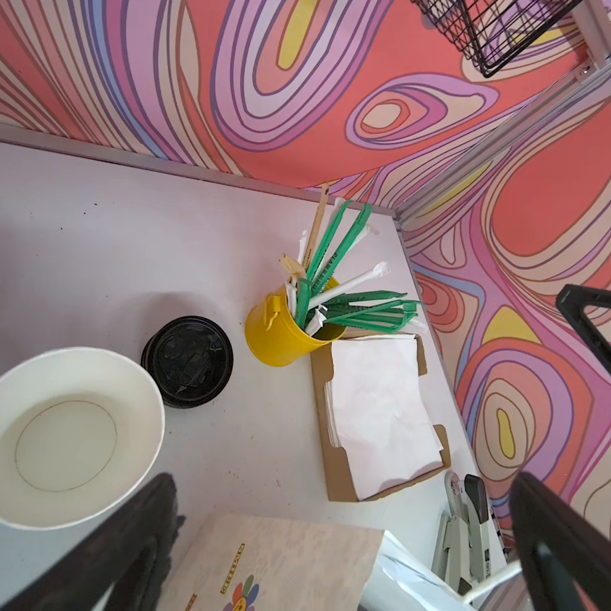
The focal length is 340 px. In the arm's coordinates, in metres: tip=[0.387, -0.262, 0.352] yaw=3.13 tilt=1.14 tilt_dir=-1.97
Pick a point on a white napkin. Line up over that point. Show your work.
White napkin: pixel (385, 436)
Going straight down, the gripper lands at: (109, 508)
Error right in the image ≈ 0.324 m
Error up in the image ≈ 0.091 m
Image right, in the arm's axes = (cos(yaw), sin(yaw)) = (cos(3.13), sin(3.13)) = (-1.000, 0.012)
Image up, in the arm's axes = (-sin(yaw), cos(yaw)) = (-0.012, -1.000)
Move = error right × image right + error up × image up = 0.324 × (-1.000, 0.012) + 0.091 × (-0.012, -1.000) = (-0.325, -0.087) m
Goal = tip + move = (0.387, -0.262) + (-0.325, -0.087) = (0.062, -0.349) m
Distance to move = √((-0.325)² + (-0.087)²) = 0.336 m
Lined up before moving (within 0.02 m)? 0.336 ≥ 0.02, so no
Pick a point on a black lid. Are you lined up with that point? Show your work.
Black lid: pixel (188, 357)
Going straight down, the gripper lands at: (109, 508)
Error right in the image ≈ 0.030 m
Error up in the image ≈ 0.137 m
Image right, in the arm's axes = (cos(yaw), sin(yaw)) = (cos(3.13), sin(3.13)) = (-1.000, 0.012)
Image up, in the arm's axes = (-sin(yaw), cos(yaw)) = (-0.012, -1.000)
Move = error right × image right + error up × image up = 0.030 × (-1.000, 0.012) + 0.137 × (-0.012, -1.000) = (-0.032, -0.137) m
Goal = tip + move = (0.387, -0.262) + (-0.032, -0.137) = (0.355, -0.399) m
Distance to move = √((-0.032)² + (-0.137)²) = 0.141 m
Lined up (within 0.02 m)? 0.141 ≥ 0.02, so no
